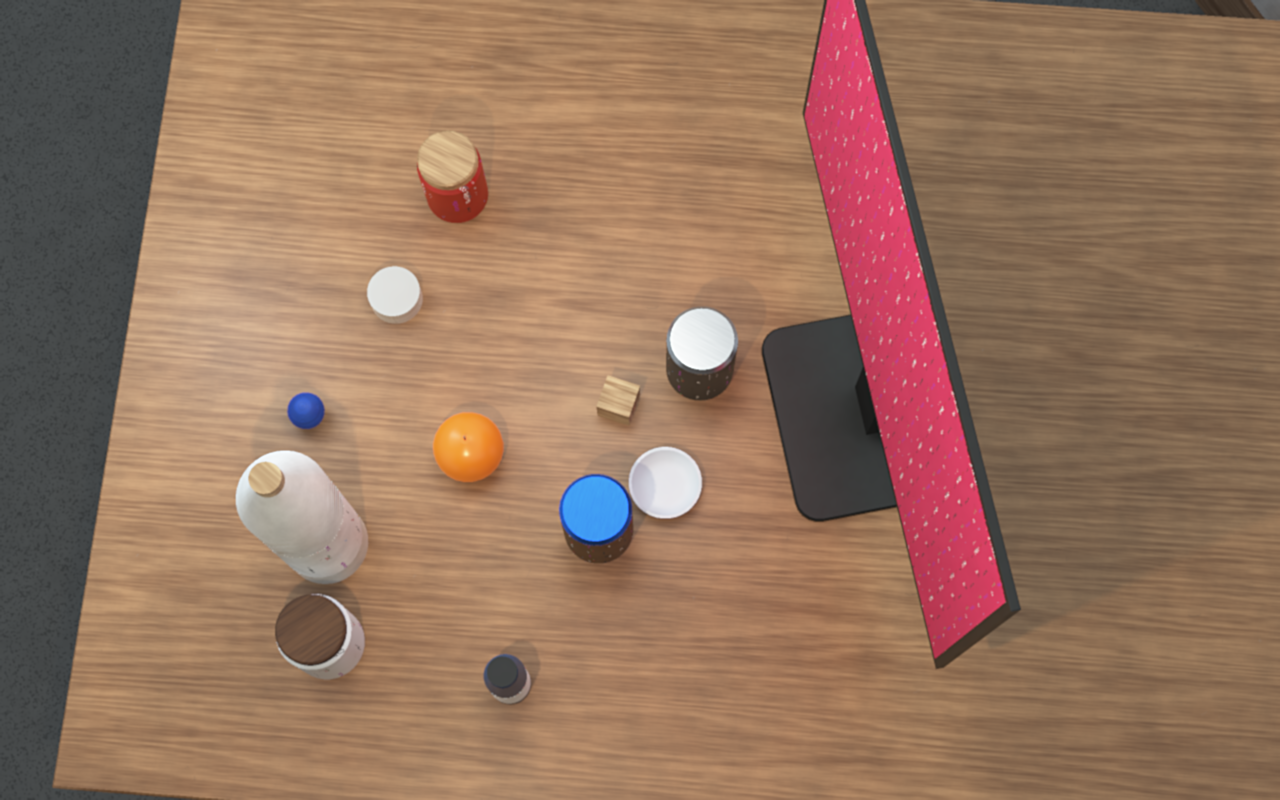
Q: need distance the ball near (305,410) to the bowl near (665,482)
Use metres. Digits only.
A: 0.39
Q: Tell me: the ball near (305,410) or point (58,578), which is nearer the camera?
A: ball near (305,410)
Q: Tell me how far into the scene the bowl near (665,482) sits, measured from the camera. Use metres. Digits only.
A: 1.87
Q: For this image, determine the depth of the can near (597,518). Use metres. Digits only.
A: 1.76
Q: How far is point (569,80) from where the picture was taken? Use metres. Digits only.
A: 2.01
